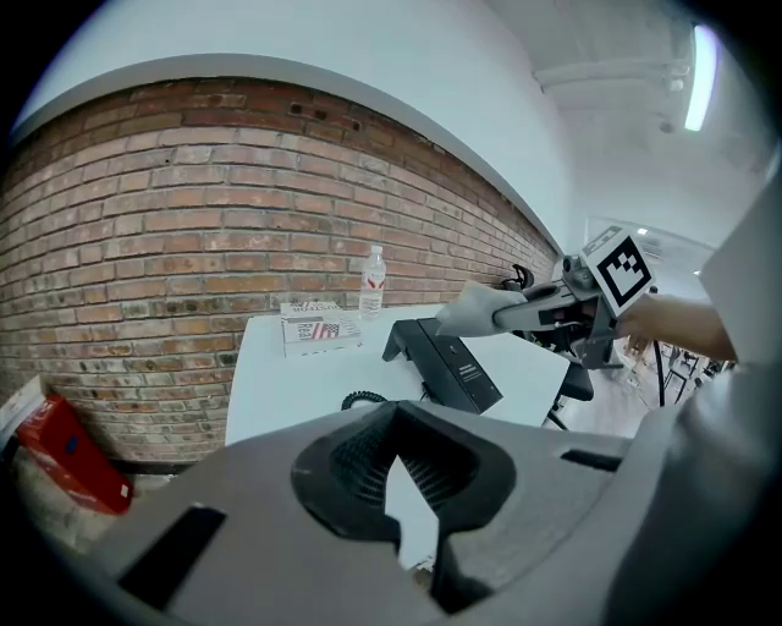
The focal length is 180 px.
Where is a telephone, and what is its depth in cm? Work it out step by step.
Position in the image: (441, 362)
Edge pixels: (393, 324), (489, 406)
Apparent size = sqrt((489 - 393)**2 + (406 - 324)**2) = 126 px
Actual size ~ 19.9 cm
Distance = focal length * actual size / apparent size = 180 * 19.9 / 126 = 28.4 cm
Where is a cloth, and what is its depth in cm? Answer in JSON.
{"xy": [473, 307], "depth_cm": 24.3}
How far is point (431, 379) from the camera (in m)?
0.250
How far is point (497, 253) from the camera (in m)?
1.100
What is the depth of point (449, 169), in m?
0.685
